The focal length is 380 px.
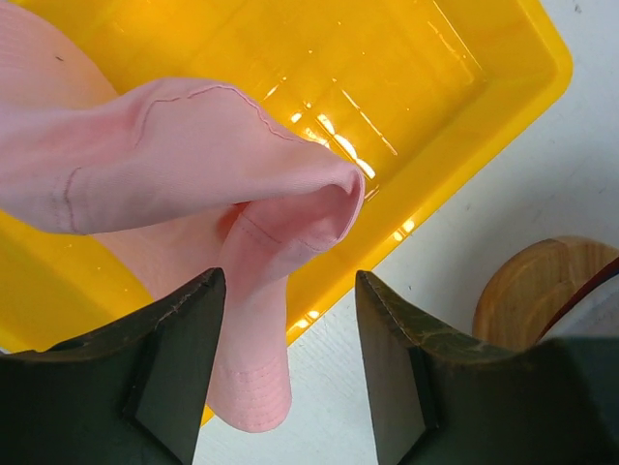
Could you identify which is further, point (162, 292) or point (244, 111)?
point (162, 292)

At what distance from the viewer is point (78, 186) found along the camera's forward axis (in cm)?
12.6

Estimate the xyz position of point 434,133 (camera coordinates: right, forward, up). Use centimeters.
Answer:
(10.1, 28.8, 7.8)

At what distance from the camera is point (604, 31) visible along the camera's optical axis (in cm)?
28.7

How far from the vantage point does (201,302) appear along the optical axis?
118mm

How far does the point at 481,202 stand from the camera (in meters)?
0.31

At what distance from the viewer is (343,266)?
254 millimetres

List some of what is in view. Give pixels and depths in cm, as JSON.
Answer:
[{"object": "pink hat", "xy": [193, 165], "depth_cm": 14.1}, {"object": "yellow tray", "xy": [464, 58], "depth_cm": 27.7}, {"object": "wooden stand", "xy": [537, 300], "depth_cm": 31.7}]

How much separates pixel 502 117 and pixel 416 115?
6.2cm

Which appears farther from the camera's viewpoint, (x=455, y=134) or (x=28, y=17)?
(x=455, y=134)

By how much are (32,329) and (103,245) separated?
0.231 feet

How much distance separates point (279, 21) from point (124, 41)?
10.4 cm

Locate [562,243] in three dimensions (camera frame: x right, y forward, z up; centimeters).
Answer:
(21.9, 31.6, -0.6)

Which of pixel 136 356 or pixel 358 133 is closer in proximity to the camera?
pixel 136 356

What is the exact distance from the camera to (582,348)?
34 millimetres

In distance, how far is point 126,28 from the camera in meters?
0.25

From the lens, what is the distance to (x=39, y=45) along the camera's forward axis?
0.570ft

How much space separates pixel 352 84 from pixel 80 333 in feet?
0.87
